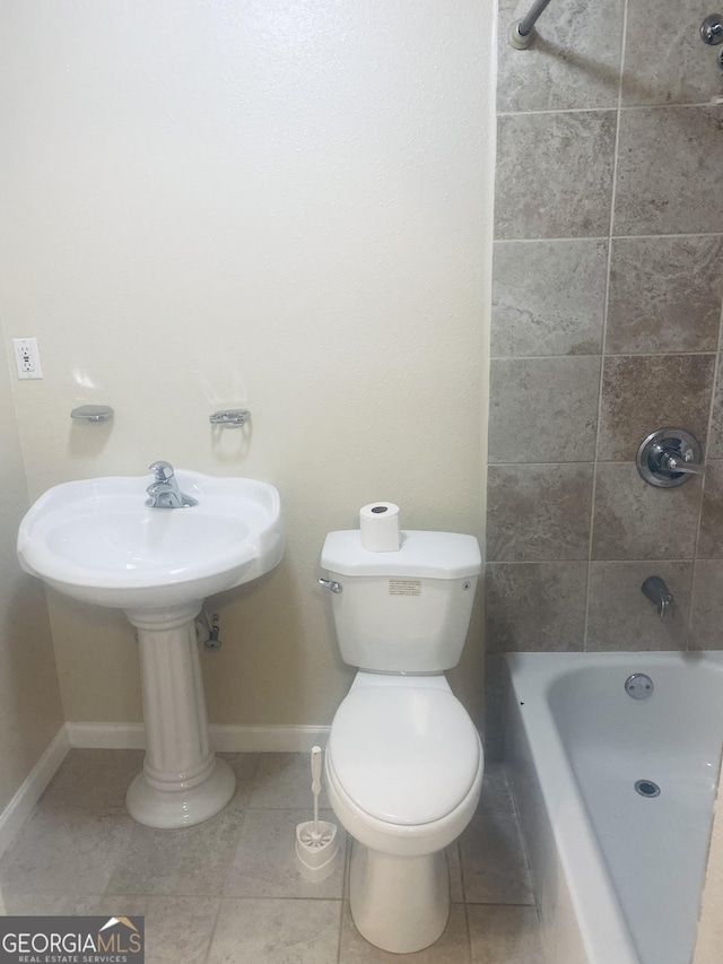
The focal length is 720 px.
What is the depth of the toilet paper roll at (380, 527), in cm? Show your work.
Opposite edges: (380, 502), (380, 553)
True size parallel to the image plane ≈ 12.5 cm
Apparent size = 553 - 502 = 51 px
Distance from the camera = focal length * true size / apparent size = 720 * 12.5 / 51 = 176.5 cm
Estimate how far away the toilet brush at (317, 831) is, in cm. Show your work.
Opposite edges: (316, 746), (316, 883)
True size parallel to the image plane ≈ 33.0 cm
Apparent size = 883 - 746 = 137 px
Distance from the camera = focal length * true size / apparent size = 720 * 33.0 / 137 = 173.4 cm
